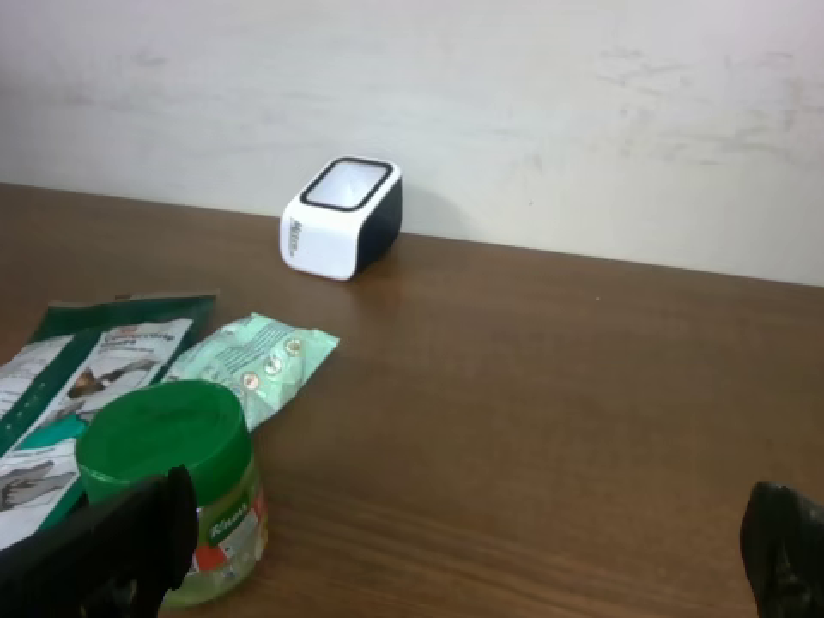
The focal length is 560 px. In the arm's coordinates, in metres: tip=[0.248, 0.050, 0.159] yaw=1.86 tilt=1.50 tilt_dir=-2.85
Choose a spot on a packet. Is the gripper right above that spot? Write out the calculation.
Packet: at (260, 357)
Spot straight below the gripper: below the picture
Gap right in the picture: about -0.124 m
Gap up in the picture: about 0.226 m
Picture right, in the arm's axes = (cos(yaw), sin(yaw)) = (cos(1.86), sin(1.86)) = (-0.285, 0.958)
Picture up, in the arm's axes = (-sin(yaw), cos(yaw)) = (-0.958, -0.285)
Move = gap right * picture right + gap up * picture up = -0.124 * (-0.285, 0.958) + 0.226 * (-0.958, -0.285) = (-0.181, -0.183) m
New position = tip + move = (0.248, 0.050) + (-0.181, -0.183) = (0.067, -0.133) m
Distance to move = sqrt((-0.181)^2 + (-0.183)^2) = 0.257 m
Lined up (within 0.02 m)? 0.257 >= 0.02, so no
